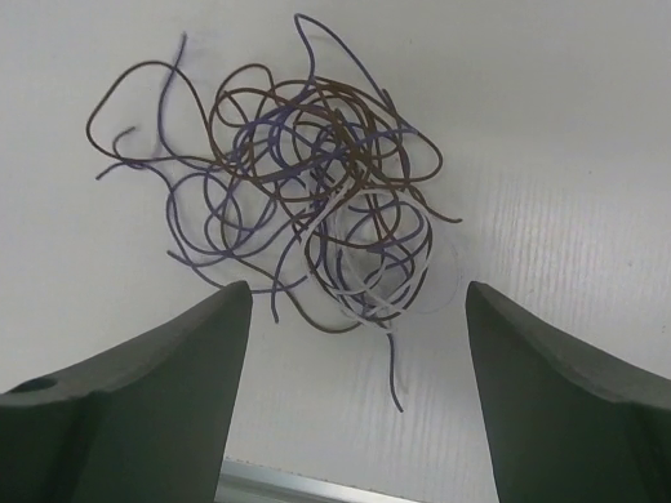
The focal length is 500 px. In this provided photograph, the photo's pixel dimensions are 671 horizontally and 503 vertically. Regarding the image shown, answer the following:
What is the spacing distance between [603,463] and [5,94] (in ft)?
1.157

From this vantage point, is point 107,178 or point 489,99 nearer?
point 489,99

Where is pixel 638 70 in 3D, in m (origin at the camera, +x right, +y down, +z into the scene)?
(0.150, -0.090, 0.237)

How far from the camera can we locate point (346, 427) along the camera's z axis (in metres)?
0.269

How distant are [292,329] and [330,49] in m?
0.151

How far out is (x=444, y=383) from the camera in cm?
25.8

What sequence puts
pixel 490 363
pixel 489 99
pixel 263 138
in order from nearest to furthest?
pixel 490 363, pixel 489 99, pixel 263 138

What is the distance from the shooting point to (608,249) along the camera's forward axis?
24.1 cm

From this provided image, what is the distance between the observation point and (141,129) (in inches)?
11.31

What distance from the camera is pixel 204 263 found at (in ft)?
0.924

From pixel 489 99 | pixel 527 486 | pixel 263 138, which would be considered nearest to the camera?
pixel 527 486

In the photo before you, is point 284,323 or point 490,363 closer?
point 490,363

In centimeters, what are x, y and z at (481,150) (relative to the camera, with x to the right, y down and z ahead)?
(7.5, -5.2, 25.2)

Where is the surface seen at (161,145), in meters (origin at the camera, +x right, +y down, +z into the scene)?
(-0.097, -0.060, 0.285)

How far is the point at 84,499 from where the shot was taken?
68 mm

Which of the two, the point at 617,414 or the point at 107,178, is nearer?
the point at 617,414

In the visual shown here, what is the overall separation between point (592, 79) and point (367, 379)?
191mm

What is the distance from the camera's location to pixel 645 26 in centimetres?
23.6

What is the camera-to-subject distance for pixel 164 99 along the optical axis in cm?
28.4

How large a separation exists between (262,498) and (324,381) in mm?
76

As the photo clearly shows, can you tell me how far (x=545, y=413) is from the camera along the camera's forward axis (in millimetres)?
87

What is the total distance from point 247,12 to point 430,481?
0.270 meters

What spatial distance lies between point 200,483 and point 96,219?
0.223 meters
